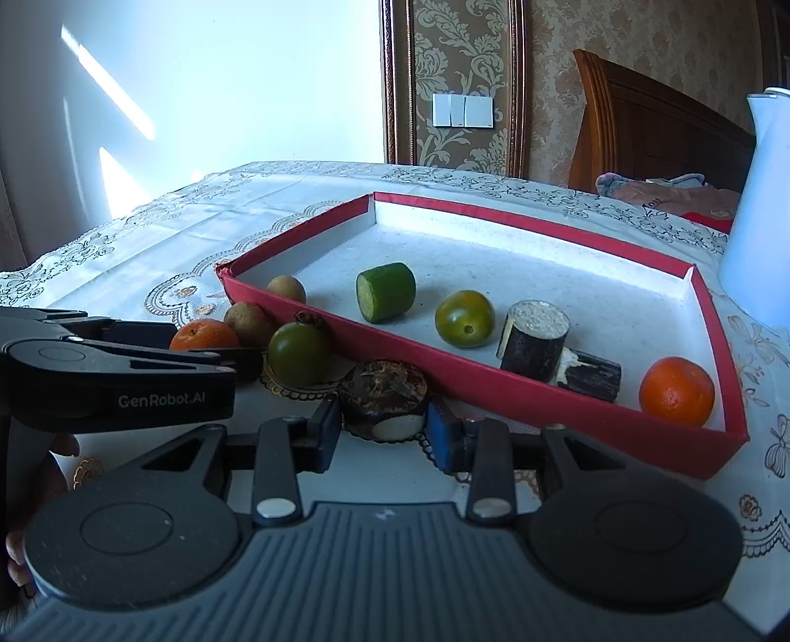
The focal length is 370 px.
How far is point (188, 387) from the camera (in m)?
0.110
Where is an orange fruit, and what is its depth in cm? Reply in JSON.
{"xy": [204, 333], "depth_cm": 17.9}
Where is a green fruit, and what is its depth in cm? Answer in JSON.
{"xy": [464, 319], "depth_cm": 19.3}
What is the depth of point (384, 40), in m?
0.712
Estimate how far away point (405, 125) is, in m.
0.843
